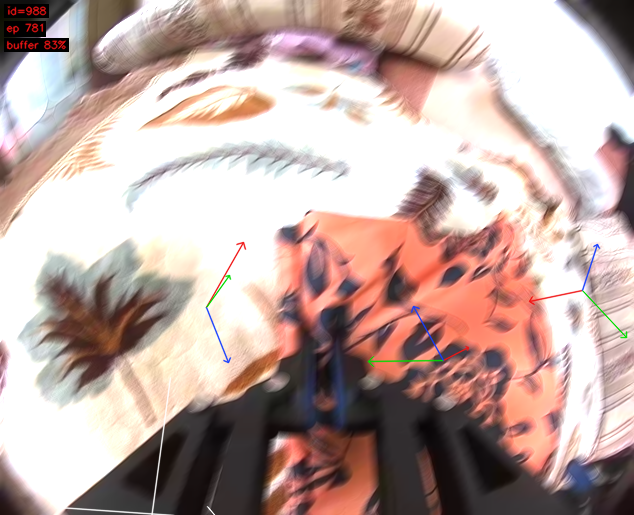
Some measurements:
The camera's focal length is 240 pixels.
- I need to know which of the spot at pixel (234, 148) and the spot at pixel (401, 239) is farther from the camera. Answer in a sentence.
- The spot at pixel (234, 148), it's more distant.
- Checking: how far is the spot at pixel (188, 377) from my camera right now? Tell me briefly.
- About 4.4 inches from the camera.
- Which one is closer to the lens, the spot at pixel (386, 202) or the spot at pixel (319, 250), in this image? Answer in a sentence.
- The spot at pixel (319, 250) sits closer.
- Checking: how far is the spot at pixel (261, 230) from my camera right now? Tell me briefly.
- 6.7 inches from the camera.
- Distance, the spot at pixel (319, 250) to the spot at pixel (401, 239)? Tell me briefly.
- About 2.2 inches apart.
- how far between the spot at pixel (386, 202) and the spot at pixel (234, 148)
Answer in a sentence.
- It comes to 6.3 inches.
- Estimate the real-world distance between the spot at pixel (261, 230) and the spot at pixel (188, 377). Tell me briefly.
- Just about 4.3 inches.
